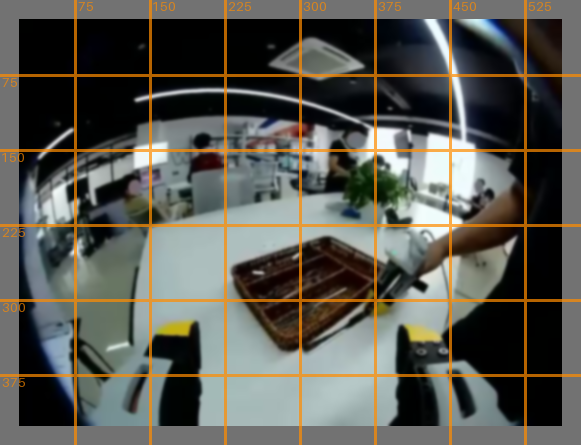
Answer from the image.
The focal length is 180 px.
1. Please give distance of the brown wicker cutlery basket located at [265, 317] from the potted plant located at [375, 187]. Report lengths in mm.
Approx. 755 millimeters
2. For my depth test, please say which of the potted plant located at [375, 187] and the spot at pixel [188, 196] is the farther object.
The spot at pixel [188, 196]
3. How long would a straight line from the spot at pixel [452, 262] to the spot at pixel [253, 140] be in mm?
Approx. 5663 millimeters
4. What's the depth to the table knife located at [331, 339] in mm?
Approx. 299 millimeters
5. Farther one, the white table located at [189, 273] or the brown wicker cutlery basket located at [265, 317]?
The white table
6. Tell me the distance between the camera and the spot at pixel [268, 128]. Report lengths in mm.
Approx. 4900 millimeters
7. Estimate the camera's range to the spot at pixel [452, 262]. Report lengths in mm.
Approx. 549 millimeters
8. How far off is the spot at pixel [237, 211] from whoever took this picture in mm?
Approx. 1001 millimeters
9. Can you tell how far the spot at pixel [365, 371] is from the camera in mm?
Approx. 229 millimeters
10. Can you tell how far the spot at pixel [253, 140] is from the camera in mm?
Approx. 4783 millimeters
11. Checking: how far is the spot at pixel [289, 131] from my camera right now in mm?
Approx. 5214 millimeters
